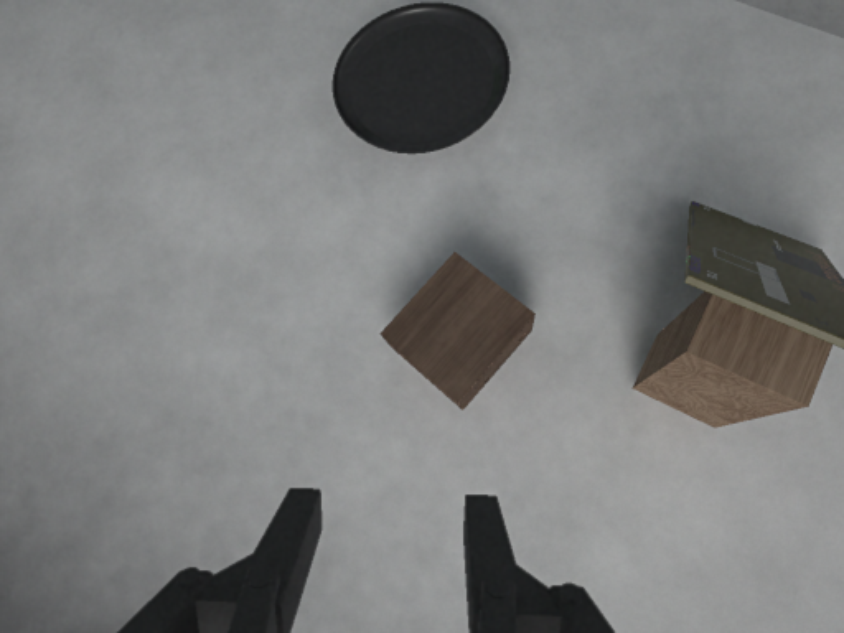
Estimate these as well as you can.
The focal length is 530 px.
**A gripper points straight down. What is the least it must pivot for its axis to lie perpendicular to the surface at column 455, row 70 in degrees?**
Approx. 0°

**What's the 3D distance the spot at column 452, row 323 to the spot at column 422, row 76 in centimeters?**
Approx. 24.5 cm

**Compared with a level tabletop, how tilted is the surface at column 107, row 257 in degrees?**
Approx. 0°

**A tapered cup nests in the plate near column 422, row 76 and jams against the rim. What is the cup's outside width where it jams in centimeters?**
Approx. 15.1 cm

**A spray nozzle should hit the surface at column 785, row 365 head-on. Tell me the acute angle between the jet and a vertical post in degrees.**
Approx. 0°

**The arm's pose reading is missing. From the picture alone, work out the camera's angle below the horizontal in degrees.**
Approx. 71°

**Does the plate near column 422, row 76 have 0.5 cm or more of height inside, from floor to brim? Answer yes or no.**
Yes

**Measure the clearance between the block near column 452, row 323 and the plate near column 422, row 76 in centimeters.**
Approx. 10.6 cm

